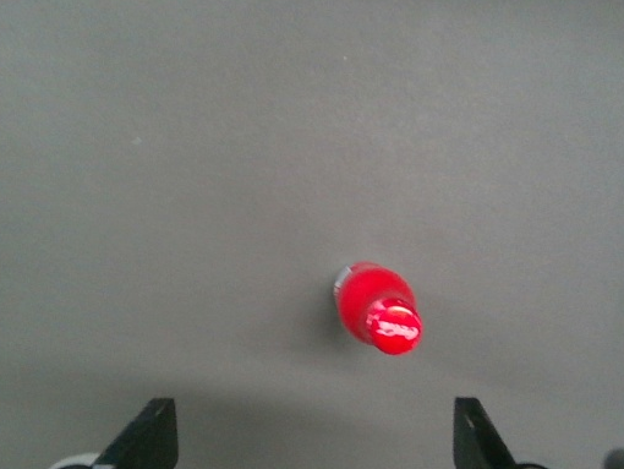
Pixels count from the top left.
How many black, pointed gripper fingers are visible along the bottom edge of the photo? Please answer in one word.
Two

What's the camera depth reading for the coke bottle at column 379, row 306 in m? No need to be exact. Leave out the unit.
0.25

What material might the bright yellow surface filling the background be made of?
The surface is grey, not yellow.

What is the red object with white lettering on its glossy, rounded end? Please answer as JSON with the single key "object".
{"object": "bottle"}

Tell me how far it is between the point at column 441, row 427 and the point at column 399, row 443. Measure in m. No need to be exact. Leave out the unit.
0.04

Please estimate how far the coke bottle at column 379, row 306 lies from the point at column 352, row 94. Measure in m. No need to be exact. Leave out the unit.
0.24

